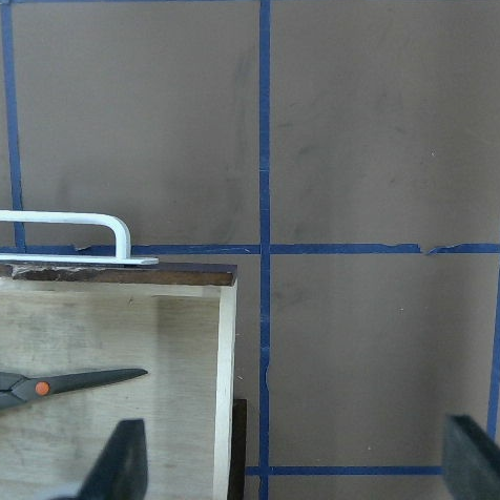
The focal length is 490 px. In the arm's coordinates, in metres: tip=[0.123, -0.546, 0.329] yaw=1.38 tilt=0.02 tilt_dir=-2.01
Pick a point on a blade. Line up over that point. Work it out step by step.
Blade: pixel (34, 389)
Where the gripper would land: (273, 277)
Offset right in the image ≈ -0.181 m
Offset up in the image ≈ -0.060 m
Image right, in the arm's axes = (cos(yaw), sin(yaw)) = (cos(1.38), sin(1.38)) = (0.190, 0.982)
Image up, in the arm's axes = (-sin(yaw), cos(yaw)) = (-0.982, 0.190)
Move = offset right × image right + offset up × image up = -0.181 × (0.190, 0.982) + (-0.060) × (-0.982, 0.190) = (0.025, -0.189) m
Target = tip + move = (0.123, -0.546) + (0.025, -0.189) = (0.148, -0.735) m
Distance to move = √(0.025² + (-0.189)²) = 0.191 m
Lined up to begin with (within 0.02 m)? 0.191 ≥ 0.02, so no
